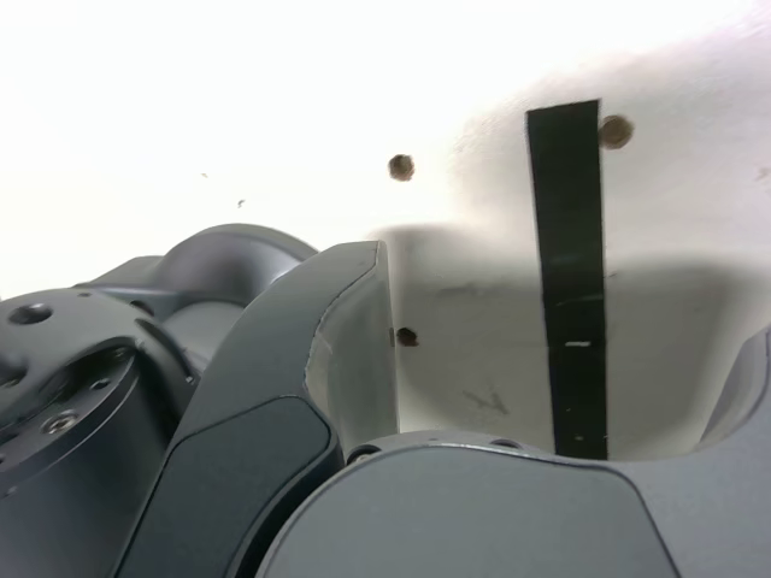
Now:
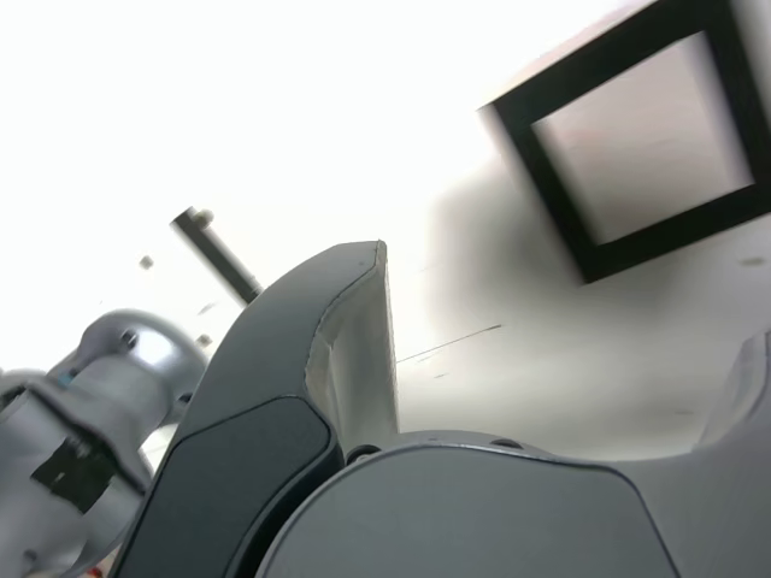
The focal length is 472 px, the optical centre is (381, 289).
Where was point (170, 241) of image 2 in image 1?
[490, 152]
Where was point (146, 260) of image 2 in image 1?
[403, 167]
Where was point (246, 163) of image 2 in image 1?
out of view
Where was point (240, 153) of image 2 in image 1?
out of view
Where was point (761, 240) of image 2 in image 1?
out of view
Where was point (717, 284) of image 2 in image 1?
out of view
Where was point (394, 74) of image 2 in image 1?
out of view
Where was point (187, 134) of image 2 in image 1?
out of view
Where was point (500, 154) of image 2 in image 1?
out of view
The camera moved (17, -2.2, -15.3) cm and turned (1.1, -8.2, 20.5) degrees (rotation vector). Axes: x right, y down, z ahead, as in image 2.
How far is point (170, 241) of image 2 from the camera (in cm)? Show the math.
Same point in image 1: (490, 152)
Lens distortion: small
With the camera's turn undone = (490, 152) rotated by (-1.1, 8.2, -20.5) degrees = (505, 114)
Parallax in x = 505 - 170 = 335 px
Pixels from centre = 505 - 381 = 124 px
Depth = (focal length * move right - pixels from centre * move ahead) / parallax = (472 * 17 - 124 * (-15.3)) / 335 = (8024 - (-1897.2)) / 335 = 9921.2 / 335 = 29.6 cm
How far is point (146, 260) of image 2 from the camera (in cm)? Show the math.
Same point in image 1: (403, 167)
Lens distortion: small
With the camera's turn undone = (403, 167) rotated by (-1.1, 8.2, -20.5) degrees = (427, 163)
Parallax in x = 427 - 146 = 281 px
Pixels from centre = 427 - 381 = 46 px
Depth = (focal length * move right - pixels from centre * move ahead) / parallax = (472 * 17 - 46 * (-15.3)) / 281 = (8024 - (-703.8)) / 281 = 8727.8 / 281 = 31.1 cm
